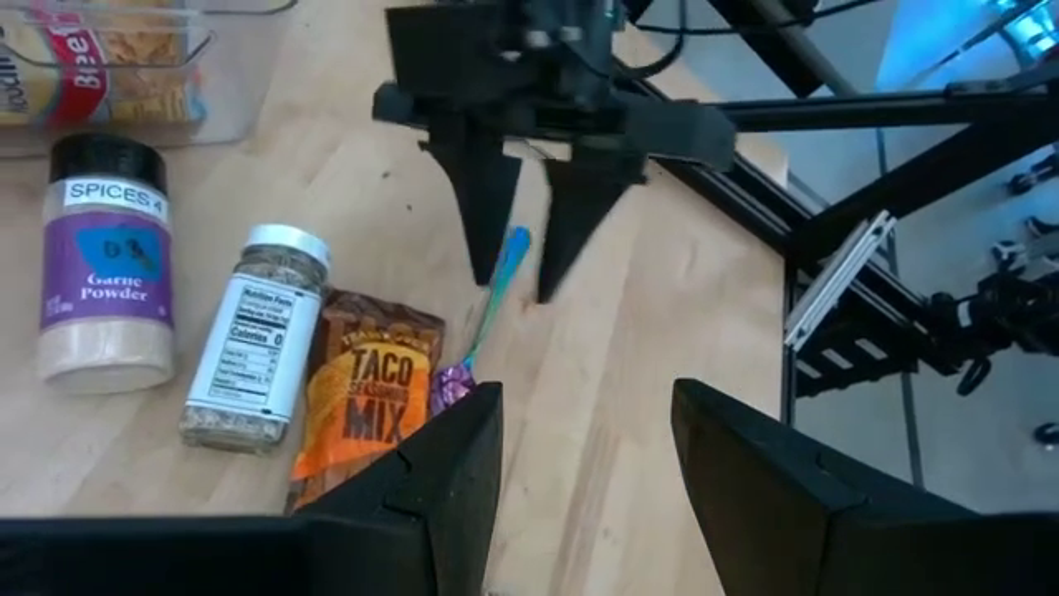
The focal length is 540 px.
Q1. Which is at less depth: the garlic powder jar at pixel (101, 264) or the orange taco mix packet at pixel (359, 394)? Tell me briefly.
A1. the garlic powder jar

Q2. How long is the spice jar at pixel (257, 338) please (millimeters)? Answer in a sentence.
A2. I make the spice jar at pixel (257, 338) about 109 millimeters.

